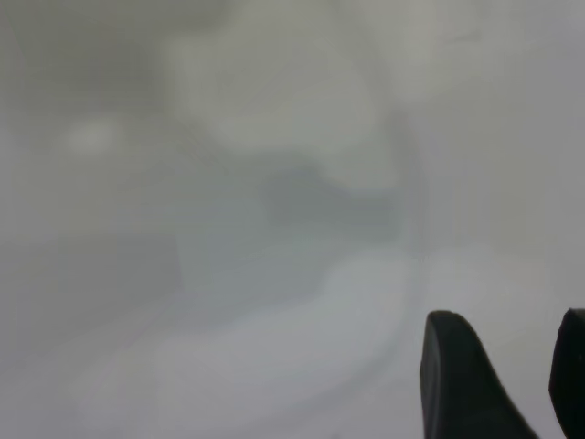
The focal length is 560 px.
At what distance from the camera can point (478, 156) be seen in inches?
8.29

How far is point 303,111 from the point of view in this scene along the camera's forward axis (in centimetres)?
17.7

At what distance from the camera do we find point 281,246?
0.190 meters

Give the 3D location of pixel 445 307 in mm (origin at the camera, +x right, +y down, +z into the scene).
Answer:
(60, 33, 228)

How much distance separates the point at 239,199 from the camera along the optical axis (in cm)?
17.8

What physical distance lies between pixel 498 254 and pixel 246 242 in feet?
0.357

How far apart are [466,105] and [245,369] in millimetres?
123

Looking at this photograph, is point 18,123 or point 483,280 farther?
point 483,280

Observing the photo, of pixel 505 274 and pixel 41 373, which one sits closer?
pixel 41 373

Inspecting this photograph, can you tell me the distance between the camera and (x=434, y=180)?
0.206 m

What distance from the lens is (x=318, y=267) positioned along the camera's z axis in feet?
0.653

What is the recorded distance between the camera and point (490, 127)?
0.208 metres

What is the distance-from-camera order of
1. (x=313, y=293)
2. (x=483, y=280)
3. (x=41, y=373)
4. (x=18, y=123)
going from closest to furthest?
(x=18, y=123) < (x=41, y=373) < (x=313, y=293) < (x=483, y=280)

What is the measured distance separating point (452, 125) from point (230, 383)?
0.122 metres

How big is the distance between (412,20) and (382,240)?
0.248 feet

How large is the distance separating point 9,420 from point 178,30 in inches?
5.12

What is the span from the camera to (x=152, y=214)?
0.169 m

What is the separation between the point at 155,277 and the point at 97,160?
0.135 ft

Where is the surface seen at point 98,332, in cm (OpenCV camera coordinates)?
(-6.3, 3.3, 17.6)

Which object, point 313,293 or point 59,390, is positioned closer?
point 59,390

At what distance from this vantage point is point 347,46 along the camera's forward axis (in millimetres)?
176

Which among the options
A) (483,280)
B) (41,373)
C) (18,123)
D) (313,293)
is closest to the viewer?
(18,123)

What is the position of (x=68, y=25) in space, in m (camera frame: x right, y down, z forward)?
(-0.059, -0.051, 0.144)
